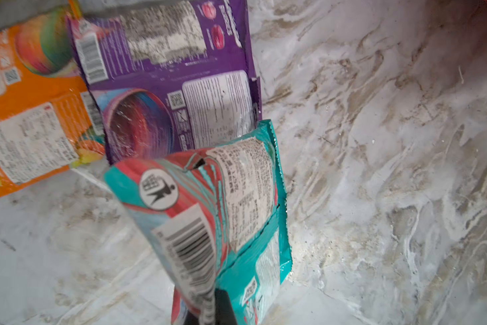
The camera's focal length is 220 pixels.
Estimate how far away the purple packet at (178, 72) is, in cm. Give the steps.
Real span ~ 13.6 cm
Endpoints: (92, 93), (252, 56)
Span in pixels = sqrt((252 - 92)**2 + (93 - 56)**2) = 164 px
Distance from the camera = focal length * real span / span in pixels = 220 * 13.6 / 164 = 18.2 cm
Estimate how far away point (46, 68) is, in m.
0.181
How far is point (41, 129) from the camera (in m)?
0.180
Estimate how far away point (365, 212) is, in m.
0.237
